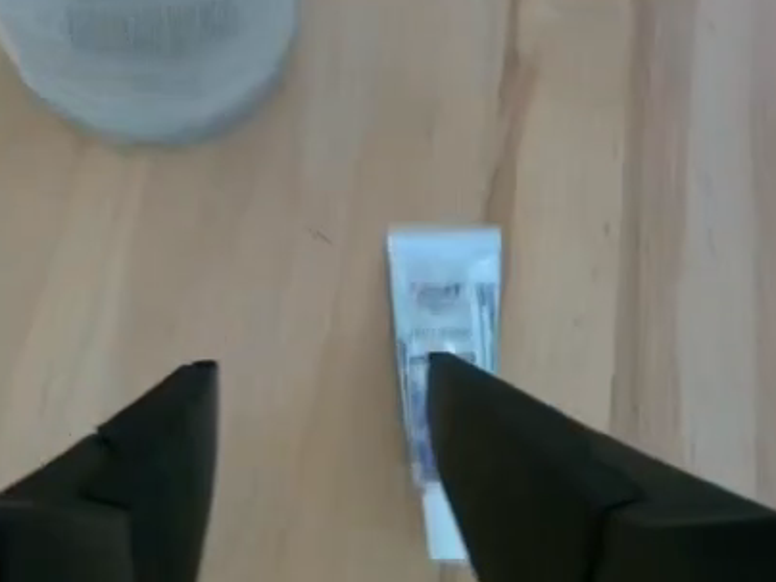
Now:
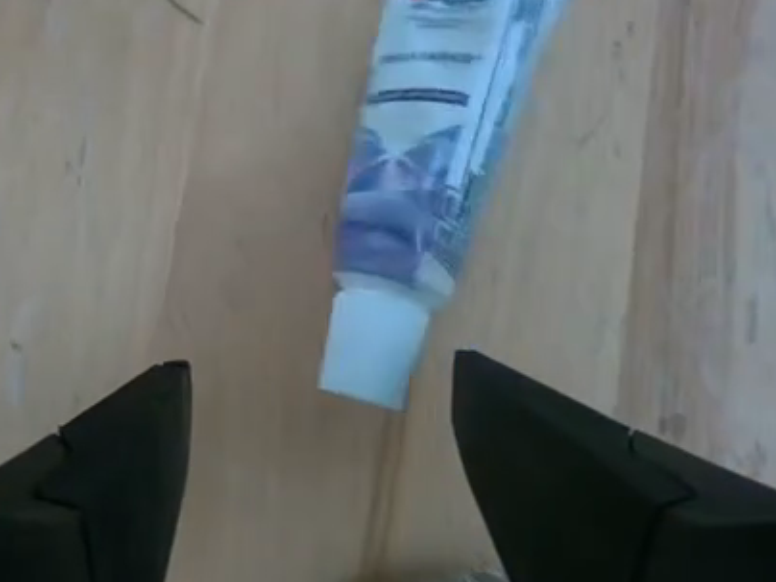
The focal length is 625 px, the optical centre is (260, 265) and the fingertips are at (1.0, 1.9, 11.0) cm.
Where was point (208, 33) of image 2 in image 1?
[338, 249]
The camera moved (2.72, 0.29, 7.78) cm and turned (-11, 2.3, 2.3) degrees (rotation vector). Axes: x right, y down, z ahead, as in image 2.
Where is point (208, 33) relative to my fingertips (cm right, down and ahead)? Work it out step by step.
Same point in image 1: (338, 249)
Lens distortion: small
With the camera's turn undone = (338, 249) rotated by (11, -2.3, -2.3) degrees = (311, 124)
Parallax in x = 311 - 208 = 103 px
Pixels from centre = 311 - 260 = 51 px
Depth = (focal length · move right - pixels from centre · move ahead) / parallax = (625 · 2.72 - 51 · 7.78) / 103 = (1700 - 396.78) / 103 = 1303.22 / 103 = 12.7 cm
Right of the camera = (x - centre x) · depth / focal length = (208 - 260) · 12.7 / 625 = -1.1 cm
Down from the camera = (y - centre y) · depth / focal length = (33 - 265) · 12.7 / 625 = -4.7 cm
Offset = (right, down, depth) - fingertips = (-1.1, -4.7, 12.7) - (1.0, 1.9, 11.0) = (-2.1, -6.6, 1.7) cm
Between the fingers? no
